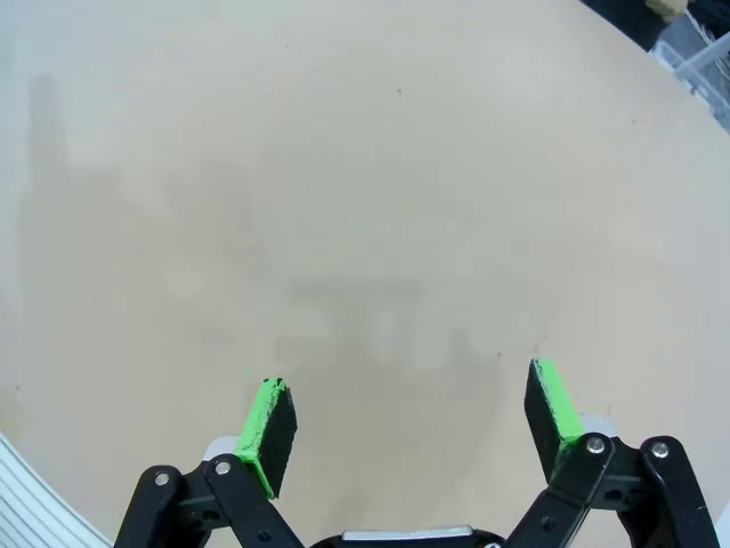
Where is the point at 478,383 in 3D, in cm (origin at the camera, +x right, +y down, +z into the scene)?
(7.3, 5.9, 24.2)

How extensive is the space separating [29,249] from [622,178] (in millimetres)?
469

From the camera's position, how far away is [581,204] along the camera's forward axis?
25.8 cm

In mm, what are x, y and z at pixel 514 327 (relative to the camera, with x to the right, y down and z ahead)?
(98, 25, 247)

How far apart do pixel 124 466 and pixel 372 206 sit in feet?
0.802

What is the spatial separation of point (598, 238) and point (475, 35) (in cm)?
18.5

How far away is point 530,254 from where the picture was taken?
25.4cm

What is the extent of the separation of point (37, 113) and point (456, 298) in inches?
16.08

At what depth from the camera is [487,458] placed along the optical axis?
0.770 feet

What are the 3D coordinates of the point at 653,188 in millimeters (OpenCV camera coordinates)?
(229, -76, 260)

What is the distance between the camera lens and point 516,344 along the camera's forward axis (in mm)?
245

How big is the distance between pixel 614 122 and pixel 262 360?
0.315m

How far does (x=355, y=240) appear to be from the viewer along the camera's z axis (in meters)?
0.258

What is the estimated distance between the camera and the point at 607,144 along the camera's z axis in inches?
10.46

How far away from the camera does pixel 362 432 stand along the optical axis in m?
0.239

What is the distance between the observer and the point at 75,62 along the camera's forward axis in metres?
0.295

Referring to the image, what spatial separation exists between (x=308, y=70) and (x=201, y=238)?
0.147m

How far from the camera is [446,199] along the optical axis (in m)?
0.261
